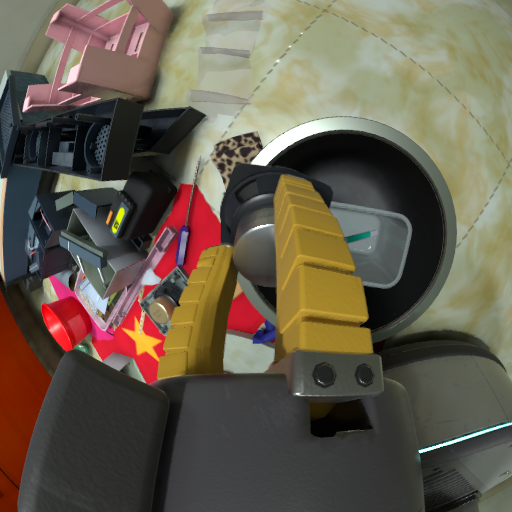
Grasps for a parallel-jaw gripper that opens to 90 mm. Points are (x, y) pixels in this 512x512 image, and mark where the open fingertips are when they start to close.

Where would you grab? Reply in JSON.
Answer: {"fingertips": [[180, 224], [195, 237]]}

